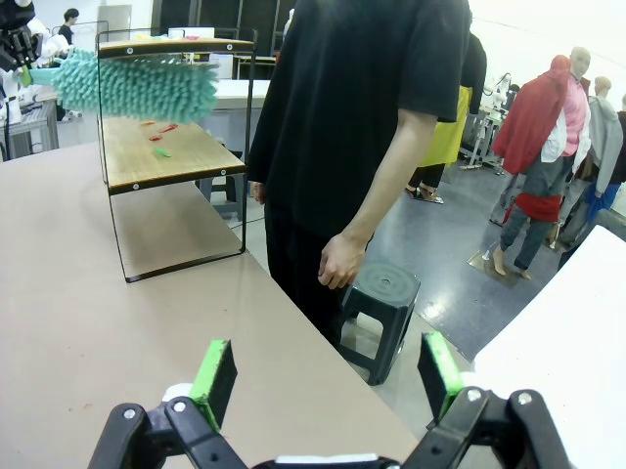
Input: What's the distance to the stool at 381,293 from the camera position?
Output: Looks like 1252mm.
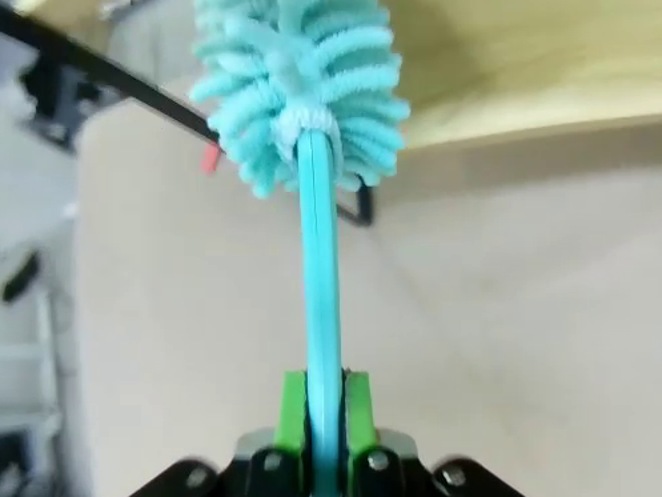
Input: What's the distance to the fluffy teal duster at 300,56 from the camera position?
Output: Looks like 131mm.
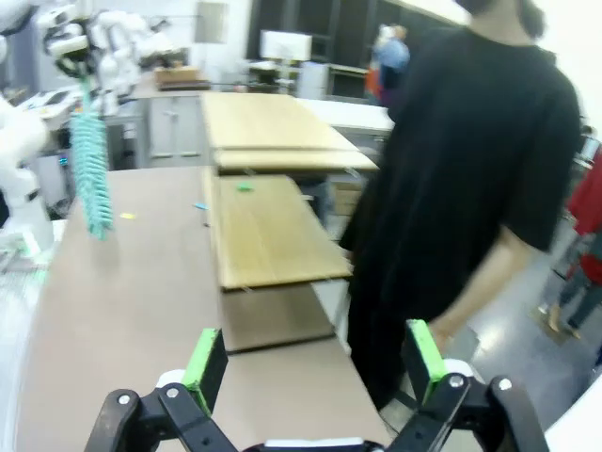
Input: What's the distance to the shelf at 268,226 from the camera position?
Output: Looks like 602mm.
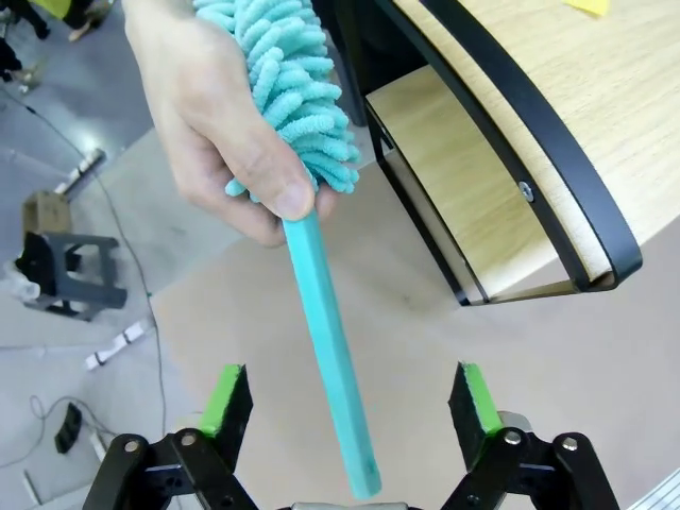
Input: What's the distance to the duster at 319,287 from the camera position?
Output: Looks like 150mm.
